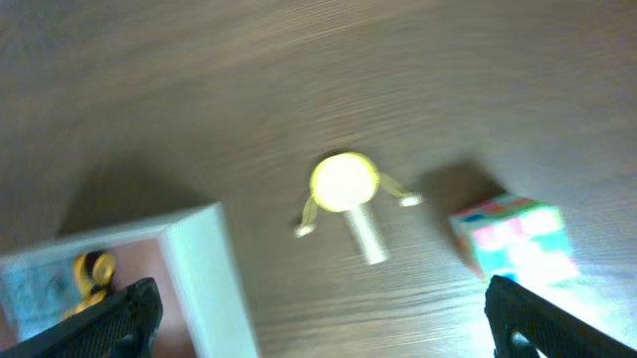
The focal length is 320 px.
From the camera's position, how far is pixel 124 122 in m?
0.320

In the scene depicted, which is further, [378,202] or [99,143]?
[99,143]

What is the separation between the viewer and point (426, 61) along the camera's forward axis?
0.284 meters

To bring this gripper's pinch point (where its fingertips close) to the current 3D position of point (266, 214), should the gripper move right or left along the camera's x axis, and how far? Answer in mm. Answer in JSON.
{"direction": "left", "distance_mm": 48}

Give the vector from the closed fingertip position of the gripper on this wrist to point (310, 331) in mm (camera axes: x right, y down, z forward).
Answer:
(-5, 119, 226)

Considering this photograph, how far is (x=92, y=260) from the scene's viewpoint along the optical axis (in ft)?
1.085

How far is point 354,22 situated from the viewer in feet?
0.943

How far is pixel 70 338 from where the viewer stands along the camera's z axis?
0.062m

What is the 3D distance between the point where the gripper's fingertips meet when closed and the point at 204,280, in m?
0.199

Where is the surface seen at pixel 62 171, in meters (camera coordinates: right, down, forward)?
(-0.264, -0.006, 0.333)

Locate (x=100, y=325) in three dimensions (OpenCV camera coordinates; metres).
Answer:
(-0.047, 0.032, 0.070)

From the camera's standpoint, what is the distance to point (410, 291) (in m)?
0.306

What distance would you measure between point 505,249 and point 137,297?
244 millimetres

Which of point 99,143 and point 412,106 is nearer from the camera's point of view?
point 412,106

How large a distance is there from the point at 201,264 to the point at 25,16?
30.9cm

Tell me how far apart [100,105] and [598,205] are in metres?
0.476

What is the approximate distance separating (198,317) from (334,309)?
131 millimetres

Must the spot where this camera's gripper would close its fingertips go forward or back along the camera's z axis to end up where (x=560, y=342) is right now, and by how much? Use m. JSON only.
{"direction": "back", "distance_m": 0.028}

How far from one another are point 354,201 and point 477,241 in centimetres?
10.3

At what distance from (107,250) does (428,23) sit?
383 mm

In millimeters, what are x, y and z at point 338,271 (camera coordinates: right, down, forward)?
(22, 91, 311)

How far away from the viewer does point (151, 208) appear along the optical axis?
0.325m

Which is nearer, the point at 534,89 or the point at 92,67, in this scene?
the point at 534,89

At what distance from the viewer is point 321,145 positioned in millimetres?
301

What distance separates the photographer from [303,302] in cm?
31.8
